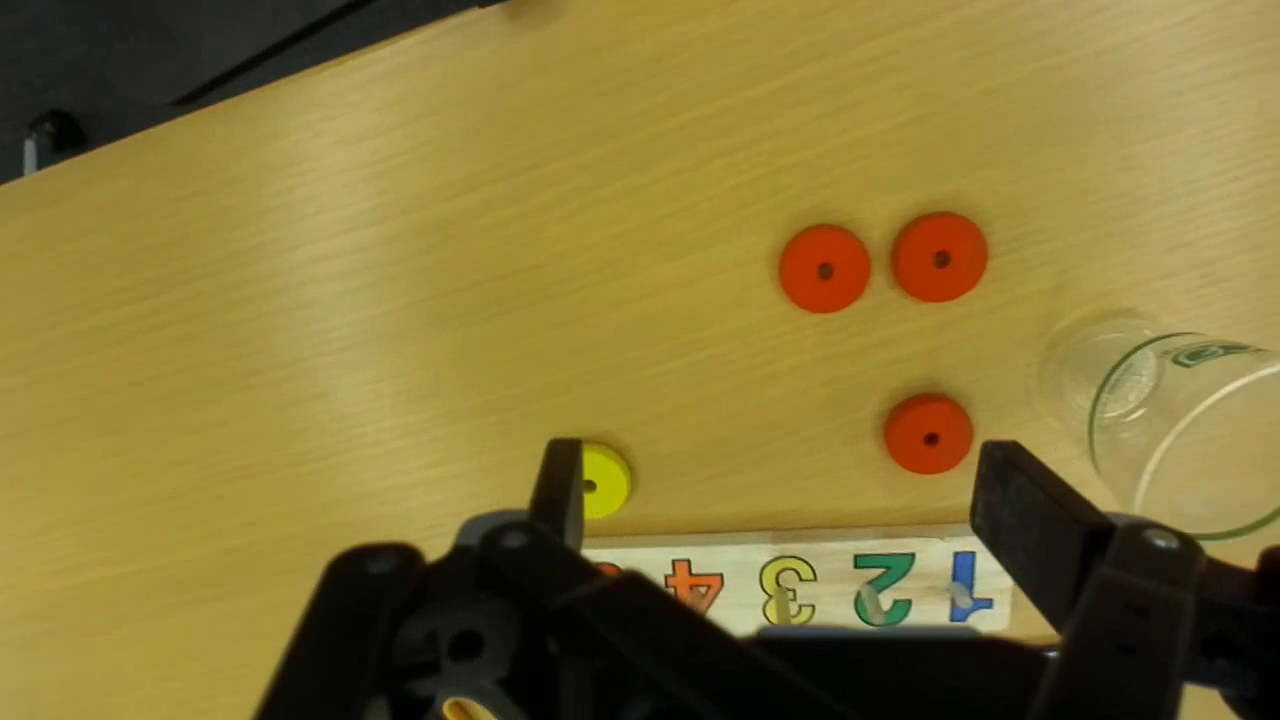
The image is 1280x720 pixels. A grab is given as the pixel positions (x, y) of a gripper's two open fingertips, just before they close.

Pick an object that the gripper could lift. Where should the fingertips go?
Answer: [[810, 347], [832, 176]]

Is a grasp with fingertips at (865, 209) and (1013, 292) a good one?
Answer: No

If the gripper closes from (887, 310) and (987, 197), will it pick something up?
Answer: Yes

